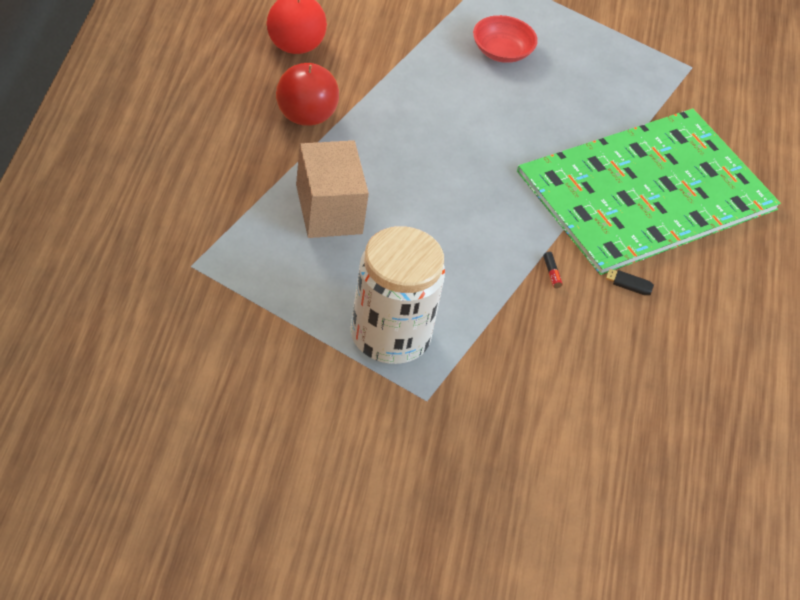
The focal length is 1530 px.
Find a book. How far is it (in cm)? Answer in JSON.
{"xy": [647, 190], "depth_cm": 171.7}
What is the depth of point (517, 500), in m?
1.439
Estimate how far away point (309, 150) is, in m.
1.618
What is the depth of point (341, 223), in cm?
161.6
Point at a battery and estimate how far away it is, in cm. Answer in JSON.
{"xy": [552, 269], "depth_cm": 162.3}
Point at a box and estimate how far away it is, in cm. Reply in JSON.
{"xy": [331, 189], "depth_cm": 158.5}
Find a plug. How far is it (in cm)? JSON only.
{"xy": [630, 282], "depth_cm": 162.5}
